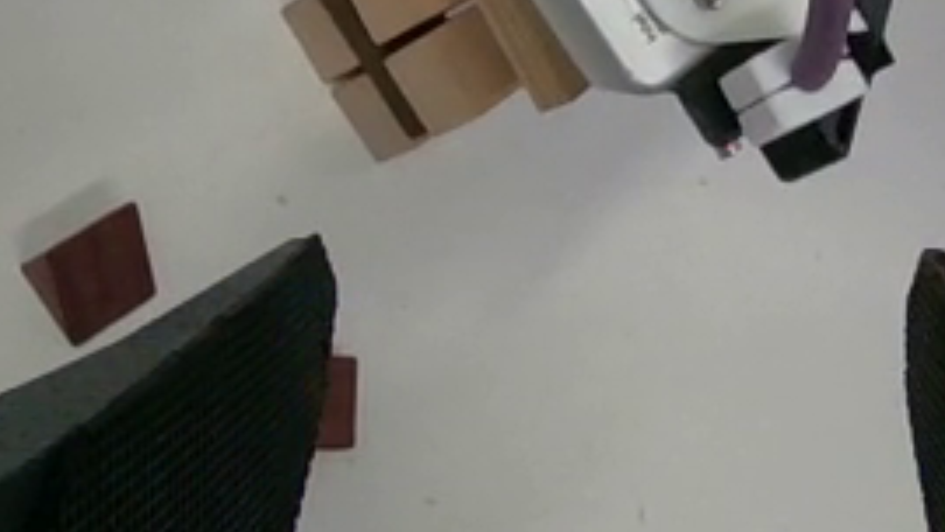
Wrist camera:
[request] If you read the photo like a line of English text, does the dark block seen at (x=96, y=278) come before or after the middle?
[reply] before
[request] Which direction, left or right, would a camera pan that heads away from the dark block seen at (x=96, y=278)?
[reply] right
